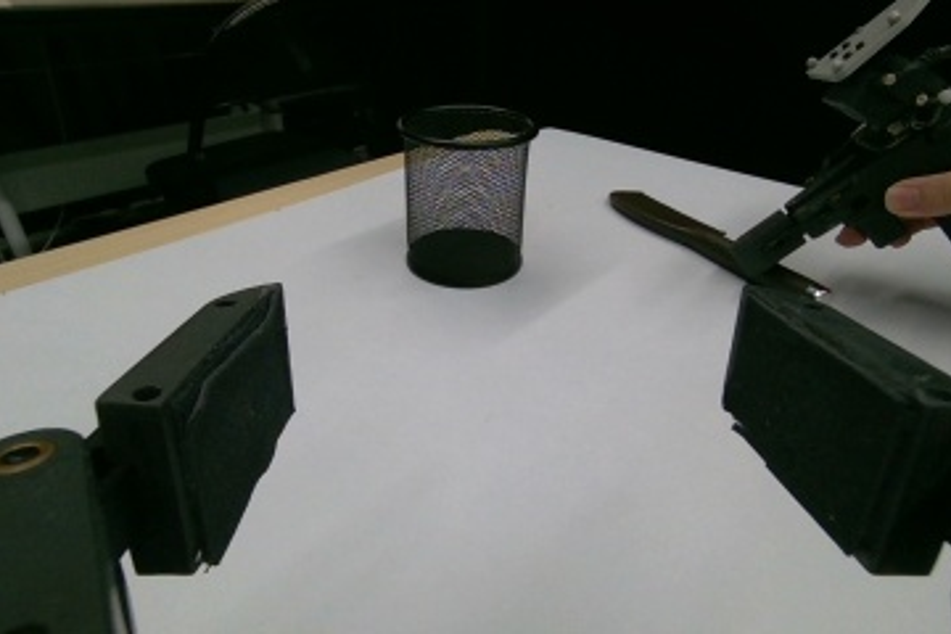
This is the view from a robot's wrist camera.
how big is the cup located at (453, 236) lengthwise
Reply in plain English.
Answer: Tip to tip, the cup located at (453, 236) measures about 12.7 cm.
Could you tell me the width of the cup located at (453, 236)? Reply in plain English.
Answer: The breadth of the cup located at (453, 236) is about 7.5 cm.
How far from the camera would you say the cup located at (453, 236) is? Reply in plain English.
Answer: The cup located at (453, 236) appears at a camera distance of 36.8 cm.
